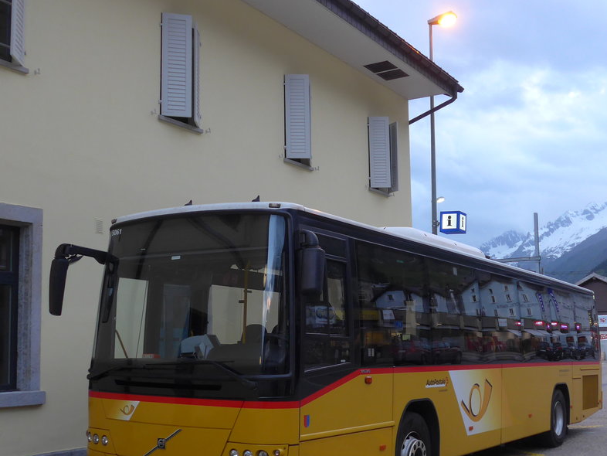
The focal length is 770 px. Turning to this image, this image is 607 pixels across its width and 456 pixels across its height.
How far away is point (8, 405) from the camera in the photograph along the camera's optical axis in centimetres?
909

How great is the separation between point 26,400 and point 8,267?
1.64 m

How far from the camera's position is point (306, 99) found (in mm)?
15118

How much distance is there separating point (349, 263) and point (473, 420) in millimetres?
3299

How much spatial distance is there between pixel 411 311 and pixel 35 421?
481cm

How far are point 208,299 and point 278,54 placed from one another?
9.19m

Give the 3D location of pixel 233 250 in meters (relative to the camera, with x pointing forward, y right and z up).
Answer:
(6.73, -0.60, -0.20)

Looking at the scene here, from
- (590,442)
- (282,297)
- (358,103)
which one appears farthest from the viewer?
(358,103)

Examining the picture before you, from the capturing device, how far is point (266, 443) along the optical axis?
6.12 metres

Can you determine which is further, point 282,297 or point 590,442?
point 590,442

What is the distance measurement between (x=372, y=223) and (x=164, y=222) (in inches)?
427

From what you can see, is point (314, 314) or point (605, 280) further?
point (605, 280)

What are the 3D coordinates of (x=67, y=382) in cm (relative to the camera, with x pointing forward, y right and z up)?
(996, -302, -198)

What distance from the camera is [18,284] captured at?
31.6 feet

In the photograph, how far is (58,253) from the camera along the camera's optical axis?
7.09 meters

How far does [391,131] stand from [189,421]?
13.4 metres

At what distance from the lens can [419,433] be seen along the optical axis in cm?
809

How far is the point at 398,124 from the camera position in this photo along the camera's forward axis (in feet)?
62.8

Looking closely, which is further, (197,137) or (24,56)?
(197,137)

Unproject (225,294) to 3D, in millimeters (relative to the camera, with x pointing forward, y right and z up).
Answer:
(6561, -662, -568)

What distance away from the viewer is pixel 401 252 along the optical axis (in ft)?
27.3

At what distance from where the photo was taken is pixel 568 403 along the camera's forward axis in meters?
13.0

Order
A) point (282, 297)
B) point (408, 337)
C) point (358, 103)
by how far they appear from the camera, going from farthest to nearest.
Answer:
point (358, 103) > point (408, 337) > point (282, 297)
